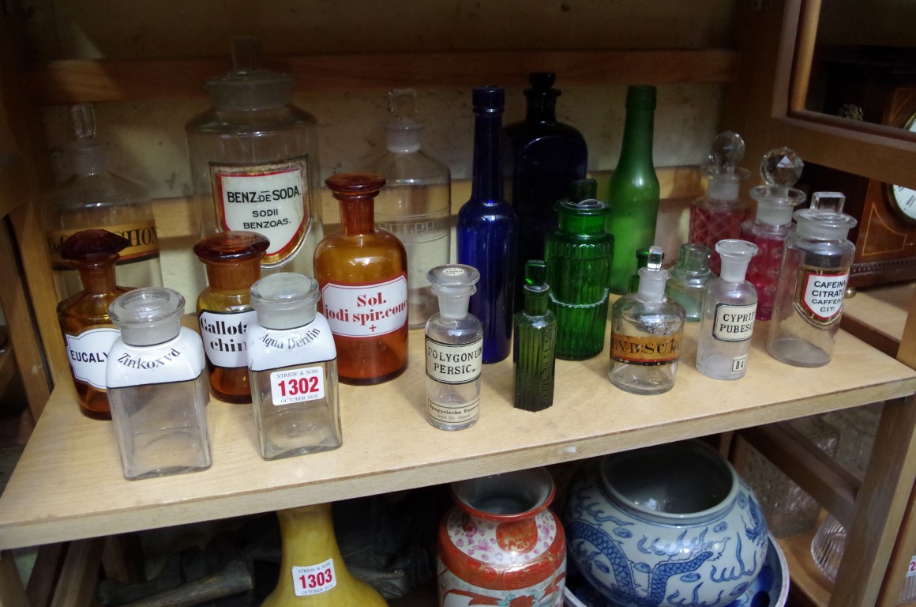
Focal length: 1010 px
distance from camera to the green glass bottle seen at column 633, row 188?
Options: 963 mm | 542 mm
963 mm
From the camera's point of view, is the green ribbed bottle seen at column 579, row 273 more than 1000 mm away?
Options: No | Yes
No
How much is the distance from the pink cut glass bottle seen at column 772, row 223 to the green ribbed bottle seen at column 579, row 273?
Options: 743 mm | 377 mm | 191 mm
191 mm
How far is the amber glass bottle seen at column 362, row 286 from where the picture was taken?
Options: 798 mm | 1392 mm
798 mm
